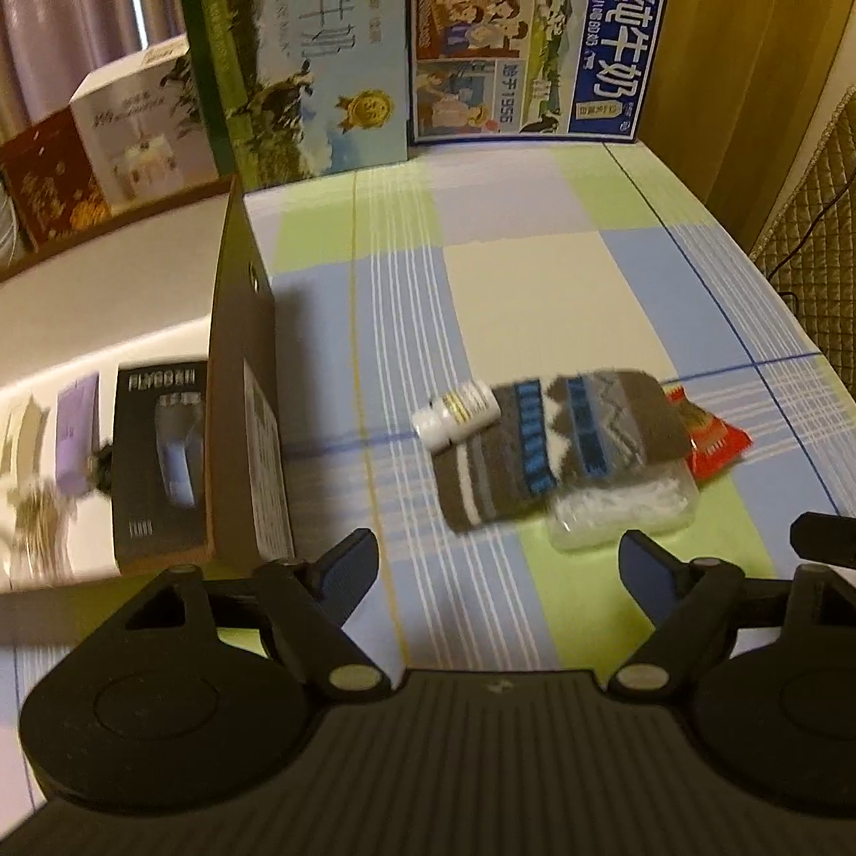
**Question:** Length of the small white bottle? Measure in cm. Digits only.
**Answer:** 4.7

**Question:** Distance between the shaver box @ (159, 405) and the small white bottle @ (466, 408) please
Measure in cm. Digits only.
**Answer:** 17.5

**Question:** Test: the small white bottle width greater than 1 cm?
**Answer:** yep

